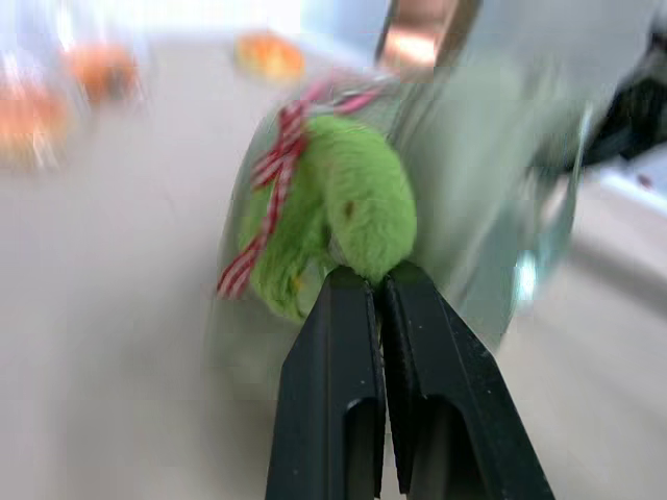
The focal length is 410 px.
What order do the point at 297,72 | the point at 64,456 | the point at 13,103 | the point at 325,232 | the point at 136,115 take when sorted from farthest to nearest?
the point at 297,72 > the point at 136,115 > the point at 13,103 > the point at 64,456 > the point at 325,232

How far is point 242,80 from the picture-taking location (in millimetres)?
534

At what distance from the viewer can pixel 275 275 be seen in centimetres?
11.2

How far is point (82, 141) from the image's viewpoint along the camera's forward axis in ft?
1.10

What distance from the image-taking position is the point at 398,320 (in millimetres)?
71

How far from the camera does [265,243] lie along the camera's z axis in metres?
0.11

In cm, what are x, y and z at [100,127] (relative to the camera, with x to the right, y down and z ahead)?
(-20.6, -11.0, 35.7)

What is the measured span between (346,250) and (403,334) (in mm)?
27

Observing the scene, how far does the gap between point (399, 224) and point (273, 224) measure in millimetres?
39

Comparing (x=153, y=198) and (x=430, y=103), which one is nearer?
(x=430, y=103)

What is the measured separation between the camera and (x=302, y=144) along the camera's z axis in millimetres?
100

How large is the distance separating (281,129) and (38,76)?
0.33 m

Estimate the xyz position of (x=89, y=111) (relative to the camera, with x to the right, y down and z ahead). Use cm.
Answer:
(-22.4, -12.8, 36.9)

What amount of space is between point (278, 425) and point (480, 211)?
7.8cm

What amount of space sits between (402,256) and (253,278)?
0.05 m

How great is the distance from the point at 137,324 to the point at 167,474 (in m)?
0.08

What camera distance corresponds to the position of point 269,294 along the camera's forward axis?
0.382 feet

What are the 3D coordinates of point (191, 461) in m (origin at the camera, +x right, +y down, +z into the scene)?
(-0.063, 0.091, 0.177)

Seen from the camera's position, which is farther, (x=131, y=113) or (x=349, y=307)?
(x=131, y=113)

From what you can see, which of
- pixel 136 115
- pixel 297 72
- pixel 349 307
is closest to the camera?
pixel 349 307

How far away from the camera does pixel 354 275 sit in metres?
0.08

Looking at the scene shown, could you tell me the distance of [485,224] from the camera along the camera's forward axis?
110 millimetres

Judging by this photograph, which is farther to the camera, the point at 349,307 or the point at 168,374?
the point at 168,374
